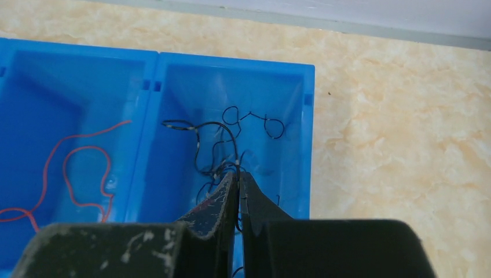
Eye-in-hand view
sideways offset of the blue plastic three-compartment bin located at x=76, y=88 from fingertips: 7.9 in to the left
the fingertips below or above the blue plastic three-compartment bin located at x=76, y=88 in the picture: below
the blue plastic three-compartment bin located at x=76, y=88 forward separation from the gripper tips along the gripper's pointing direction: 6.4 in
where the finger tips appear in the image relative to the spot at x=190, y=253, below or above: above
